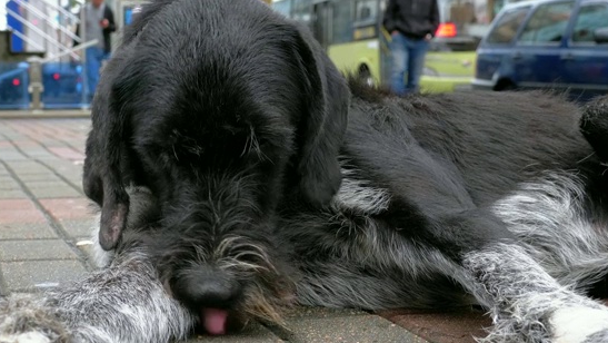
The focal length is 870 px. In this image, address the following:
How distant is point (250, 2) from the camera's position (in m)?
3.33

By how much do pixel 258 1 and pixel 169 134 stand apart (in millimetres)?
869

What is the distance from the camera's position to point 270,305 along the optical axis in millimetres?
2869

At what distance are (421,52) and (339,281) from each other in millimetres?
12303

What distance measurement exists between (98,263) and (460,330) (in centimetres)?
151

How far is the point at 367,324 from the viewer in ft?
10.1

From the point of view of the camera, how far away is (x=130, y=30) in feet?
11.2

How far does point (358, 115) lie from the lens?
11.9ft

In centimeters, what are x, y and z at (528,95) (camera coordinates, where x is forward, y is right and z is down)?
(460, 119, -40)

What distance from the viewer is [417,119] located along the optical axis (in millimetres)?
3872

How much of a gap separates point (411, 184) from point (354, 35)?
20.0 m

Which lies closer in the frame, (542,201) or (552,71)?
(542,201)

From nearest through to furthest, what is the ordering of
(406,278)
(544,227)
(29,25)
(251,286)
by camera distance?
(251,286) → (406,278) → (544,227) → (29,25)

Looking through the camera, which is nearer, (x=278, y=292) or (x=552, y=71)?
(x=278, y=292)

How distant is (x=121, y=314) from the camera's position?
8.78 feet

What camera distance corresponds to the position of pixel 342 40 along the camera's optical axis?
23734mm

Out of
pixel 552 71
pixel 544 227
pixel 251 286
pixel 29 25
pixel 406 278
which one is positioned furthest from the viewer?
pixel 29 25

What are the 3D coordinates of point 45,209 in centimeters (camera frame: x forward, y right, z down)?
(566, -170, 25)

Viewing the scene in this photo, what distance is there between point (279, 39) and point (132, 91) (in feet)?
1.91

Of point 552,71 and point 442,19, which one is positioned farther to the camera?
point 442,19

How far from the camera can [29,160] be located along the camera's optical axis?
350 inches

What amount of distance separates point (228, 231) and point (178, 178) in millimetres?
242

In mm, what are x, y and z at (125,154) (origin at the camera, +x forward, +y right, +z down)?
(3006, -624, -60)
